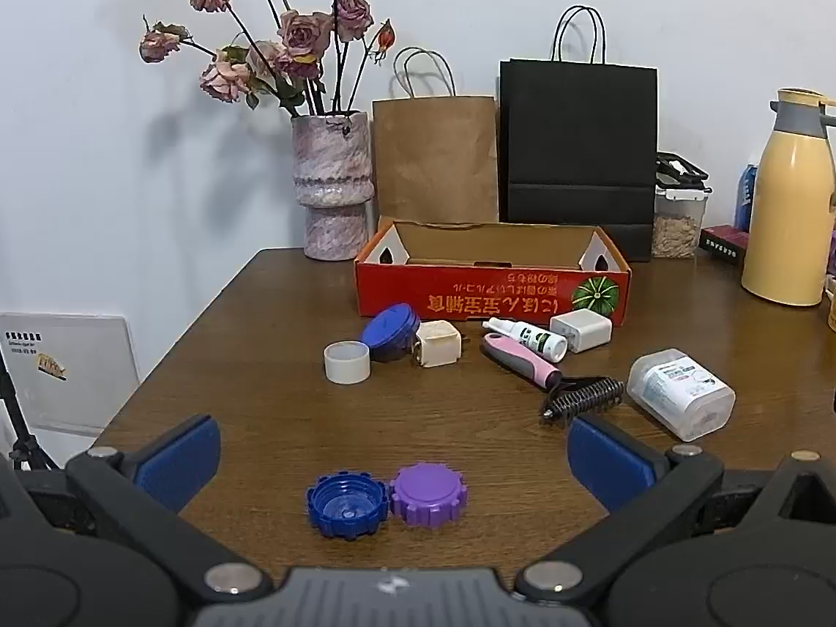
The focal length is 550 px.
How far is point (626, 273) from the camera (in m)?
0.583
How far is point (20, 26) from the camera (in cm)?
85.8
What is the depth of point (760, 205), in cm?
65.4
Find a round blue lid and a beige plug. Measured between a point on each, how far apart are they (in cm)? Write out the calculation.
Round blue lid: at (390, 331), depth: about 53.6 cm
Beige plug: at (438, 345), depth: about 53.2 cm
Gap across the image: about 4.8 cm
Depth gap = 53.6 - 53.2 = 0.4 cm
Straight-line distance = sqrt(gap across the image^2 + depth gap^2) = sqrt(4.8^2 + 0.4^2) = 4.8 cm
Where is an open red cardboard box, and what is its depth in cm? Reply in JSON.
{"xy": [489, 289], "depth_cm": 61.8}
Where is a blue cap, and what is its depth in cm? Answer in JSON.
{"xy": [344, 505], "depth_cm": 32.9}
